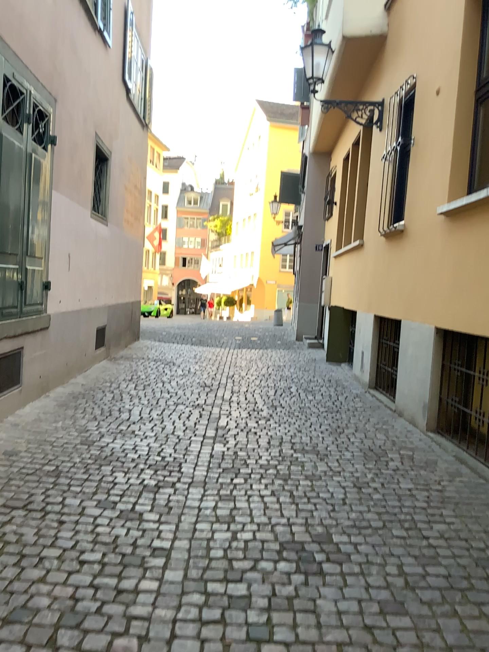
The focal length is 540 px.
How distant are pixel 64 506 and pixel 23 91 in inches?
137

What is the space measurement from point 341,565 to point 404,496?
1.03 m

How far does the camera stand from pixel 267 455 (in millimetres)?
4102

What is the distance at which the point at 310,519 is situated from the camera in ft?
9.90

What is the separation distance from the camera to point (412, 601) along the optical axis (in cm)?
226

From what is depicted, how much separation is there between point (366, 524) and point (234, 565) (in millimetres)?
861

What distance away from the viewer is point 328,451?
14.0ft

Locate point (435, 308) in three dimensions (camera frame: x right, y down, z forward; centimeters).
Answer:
(174, -10, 489)

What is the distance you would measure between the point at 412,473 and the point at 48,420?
2955mm

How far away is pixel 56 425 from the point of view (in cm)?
445

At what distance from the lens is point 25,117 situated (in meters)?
4.73

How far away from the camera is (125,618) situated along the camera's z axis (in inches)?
81.6

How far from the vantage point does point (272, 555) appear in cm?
260

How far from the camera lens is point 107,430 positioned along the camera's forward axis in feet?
14.7

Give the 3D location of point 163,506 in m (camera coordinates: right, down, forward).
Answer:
(-0.47, 1.09, 3.14)

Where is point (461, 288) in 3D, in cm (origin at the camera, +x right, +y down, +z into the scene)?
(185, -26, 459)

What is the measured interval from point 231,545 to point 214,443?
1.69 metres
